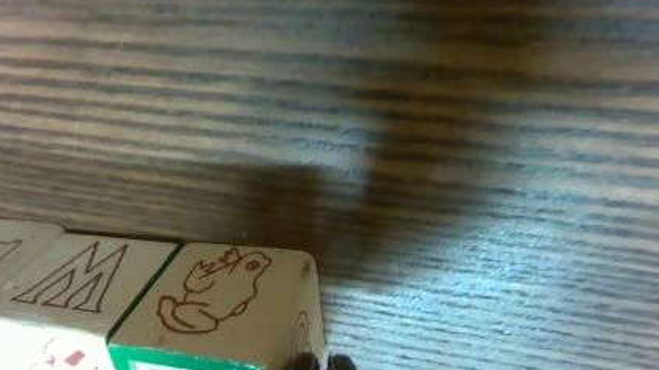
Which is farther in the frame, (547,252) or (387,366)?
(387,366)

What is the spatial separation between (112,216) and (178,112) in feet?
0.111

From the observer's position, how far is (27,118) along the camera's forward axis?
105mm

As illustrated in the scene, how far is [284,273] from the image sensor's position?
101mm

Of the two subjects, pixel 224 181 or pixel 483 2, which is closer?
pixel 483 2

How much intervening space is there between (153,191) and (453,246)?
0.062 metres

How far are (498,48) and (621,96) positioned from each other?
0.020 m

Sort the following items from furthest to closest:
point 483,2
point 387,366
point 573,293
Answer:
point 387,366
point 573,293
point 483,2

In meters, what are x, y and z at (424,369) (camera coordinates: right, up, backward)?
(0.021, -0.042, -0.115)

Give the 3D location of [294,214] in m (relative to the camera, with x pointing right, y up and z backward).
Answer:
(-0.007, -0.006, -0.102)

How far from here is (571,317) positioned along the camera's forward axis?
0.324ft

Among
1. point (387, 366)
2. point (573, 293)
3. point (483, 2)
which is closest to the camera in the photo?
point (483, 2)

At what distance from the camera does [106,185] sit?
109 mm

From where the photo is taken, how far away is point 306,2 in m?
0.081

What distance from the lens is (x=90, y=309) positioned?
9.4 cm

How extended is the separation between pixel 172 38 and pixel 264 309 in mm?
51

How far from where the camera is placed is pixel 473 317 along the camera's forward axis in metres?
0.104

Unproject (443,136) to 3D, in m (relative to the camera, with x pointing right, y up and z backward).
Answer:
(0.019, 0.008, -0.086)

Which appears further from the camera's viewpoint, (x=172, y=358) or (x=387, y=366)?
(x=387, y=366)

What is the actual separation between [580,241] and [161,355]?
7.5cm

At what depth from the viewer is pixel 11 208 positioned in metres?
0.120

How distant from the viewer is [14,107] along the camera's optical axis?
105mm

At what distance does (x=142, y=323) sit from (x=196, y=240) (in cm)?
2.5
